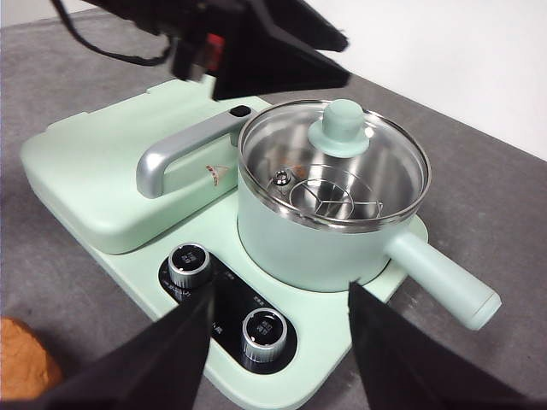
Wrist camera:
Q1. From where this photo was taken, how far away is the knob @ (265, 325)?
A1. 27.8 centimetres

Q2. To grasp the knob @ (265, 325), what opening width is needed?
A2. 3.0 centimetres

